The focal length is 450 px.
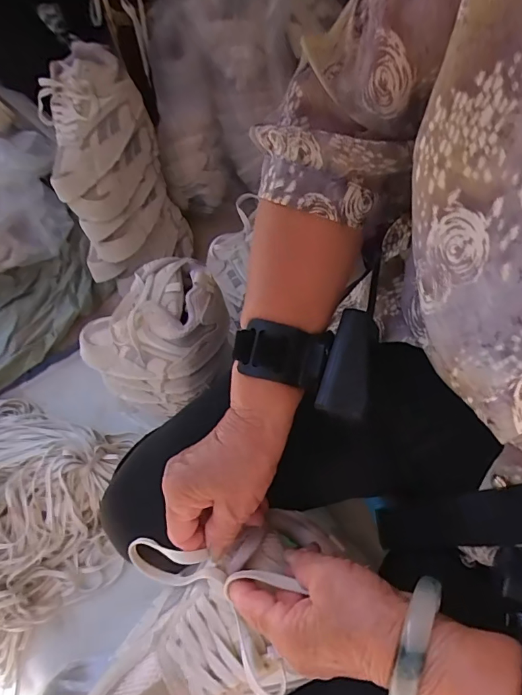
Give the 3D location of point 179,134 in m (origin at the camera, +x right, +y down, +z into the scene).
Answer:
(-0.162, -0.427, 0.930)

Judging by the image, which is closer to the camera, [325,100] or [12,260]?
[325,100]

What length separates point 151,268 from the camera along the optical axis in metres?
0.568

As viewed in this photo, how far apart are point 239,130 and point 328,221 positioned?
0.712m

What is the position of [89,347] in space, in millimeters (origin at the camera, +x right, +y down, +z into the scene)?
(-224, 2, 599)

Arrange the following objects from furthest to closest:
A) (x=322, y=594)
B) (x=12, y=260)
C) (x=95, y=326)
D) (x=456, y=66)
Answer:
1. (x=12, y=260)
2. (x=95, y=326)
3. (x=322, y=594)
4. (x=456, y=66)

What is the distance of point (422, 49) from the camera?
0.687ft

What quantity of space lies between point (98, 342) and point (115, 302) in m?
0.347

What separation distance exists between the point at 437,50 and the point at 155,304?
0.377 meters

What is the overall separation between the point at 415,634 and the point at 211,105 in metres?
0.934

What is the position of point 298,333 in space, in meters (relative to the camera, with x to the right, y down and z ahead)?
(0.024, -0.009, 0.282)

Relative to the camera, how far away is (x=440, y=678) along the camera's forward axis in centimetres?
19.7

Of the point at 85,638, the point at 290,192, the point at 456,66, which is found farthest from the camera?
the point at 85,638

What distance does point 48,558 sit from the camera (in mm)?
734

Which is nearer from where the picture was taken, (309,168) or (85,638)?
(309,168)

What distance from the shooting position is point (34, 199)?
97.6 centimetres

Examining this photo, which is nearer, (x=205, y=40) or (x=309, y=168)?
(x=309, y=168)

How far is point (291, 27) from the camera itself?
0.827m

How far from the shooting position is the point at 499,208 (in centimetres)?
18.5

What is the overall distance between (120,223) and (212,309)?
0.334 m

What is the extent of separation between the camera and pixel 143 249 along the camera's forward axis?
803mm

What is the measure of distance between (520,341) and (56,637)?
0.807 meters

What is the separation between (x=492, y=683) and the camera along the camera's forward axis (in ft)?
0.617
